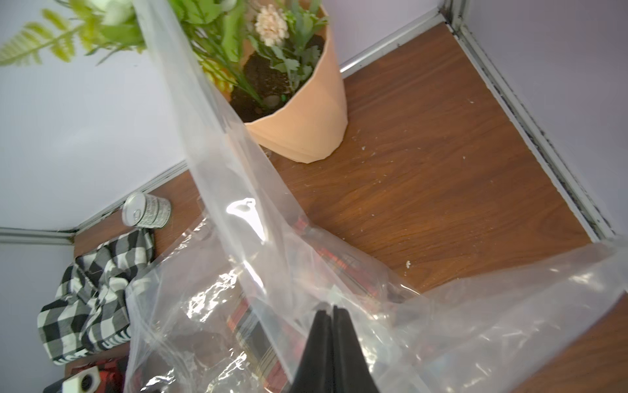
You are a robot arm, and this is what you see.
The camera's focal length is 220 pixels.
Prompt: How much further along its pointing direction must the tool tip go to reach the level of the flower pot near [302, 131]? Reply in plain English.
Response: Estimated 28.5 centimeters.

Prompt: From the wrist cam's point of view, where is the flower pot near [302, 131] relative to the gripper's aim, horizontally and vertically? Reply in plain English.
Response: Jog 2.9 centimeters to the left and 2.0 centimeters up.

